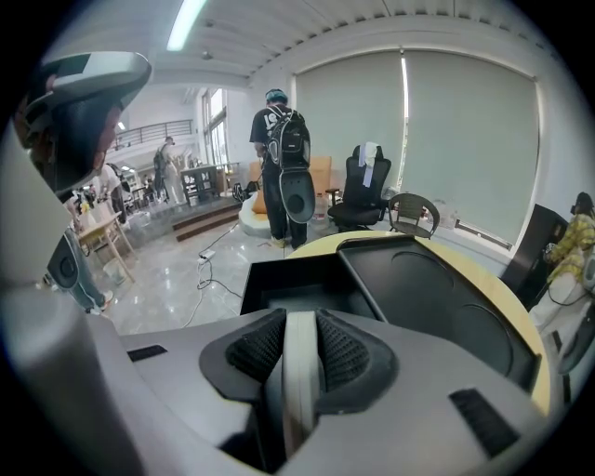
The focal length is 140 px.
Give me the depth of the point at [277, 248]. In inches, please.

It's 72.9 inches away.

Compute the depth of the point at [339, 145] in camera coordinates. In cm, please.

It's roughly 198.1 centimetres from the lens.

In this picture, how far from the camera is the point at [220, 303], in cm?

Its depth is about 109.6 centimetres.

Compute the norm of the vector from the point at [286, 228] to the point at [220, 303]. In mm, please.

Estimated: 1110 millimetres.

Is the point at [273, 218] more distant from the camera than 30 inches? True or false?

True

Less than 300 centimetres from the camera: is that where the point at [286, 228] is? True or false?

True

